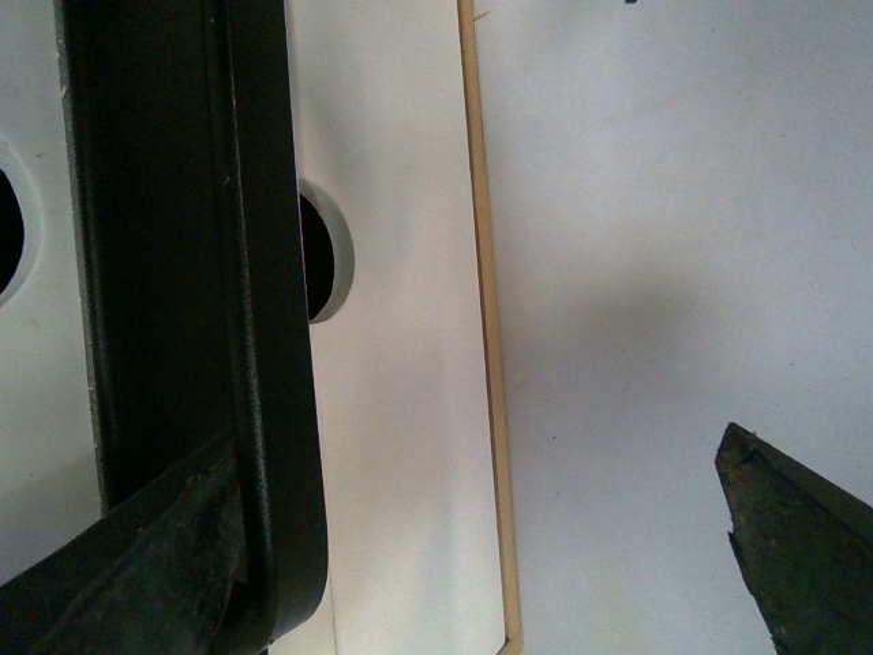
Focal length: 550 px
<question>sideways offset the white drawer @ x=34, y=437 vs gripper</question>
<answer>7.6 cm left</answer>
